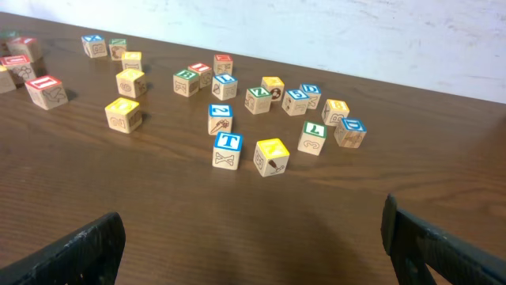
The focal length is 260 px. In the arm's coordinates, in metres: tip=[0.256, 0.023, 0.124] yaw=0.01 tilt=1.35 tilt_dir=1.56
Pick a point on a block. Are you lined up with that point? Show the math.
Block: pixel (271, 157)
Going straight down, the gripper lands: below the picture
Error right in the picture: about 0.033 m
Error up in the picture: about 0.159 m
Picture right, in the arm's axes = (cos(yaw), sin(yaw)) = (cos(0.01), sin(0.01)) = (1.000, 0.010)
Picture up, in the arm's axes = (-sin(yaw), cos(yaw)) = (-0.010, 1.000)
Move = error right * picture right + error up * picture up = 0.033 * (1.000, 0.010) + 0.159 * (-0.010, 1.000) = (0.031, 0.159) m
Goal = tip + move = (0.256, 0.023) + (0.031, 0.159) = (0.287, 0.182) m
Length of the move = sqrt(0.031^2 + 0.159^2) = 0.162 m
Lined up (within 0.02 m)? 0.162 >= 0.02, so no
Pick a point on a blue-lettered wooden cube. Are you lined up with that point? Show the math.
Blue-lettered wooden cube: pixel (220, 115)
Going straight down, the gripper lands: below the picture
Error right in the picture: about -0.031 m
Error up in the picture: about 0.225 m
Picture right, in the arm's axes = (cos(yaw), sin(yaw)) = (cos(0.01), sin(0.01)) = (1.000, 0.010)
Picture up, in the arm's axes = (-sin(yaw), cos(yaw)) = (-0.010, 1.000)
Move = error right * picture right + error up * picture up = -0.031 * (1.000, 0.010) + 0.225 * (-0.010, 1.000) = (-0.033, 0.225) m
Goal = tip + move = (0.256, 0.023) + (-0.033, 0.225) = (0.223, 0.248) m
Length of the move = sqrt((-0.033)^2 + 0.225^2) = 0.227 m
Lined up (within 0.02 m)? 0.227 >= 0.02, so no
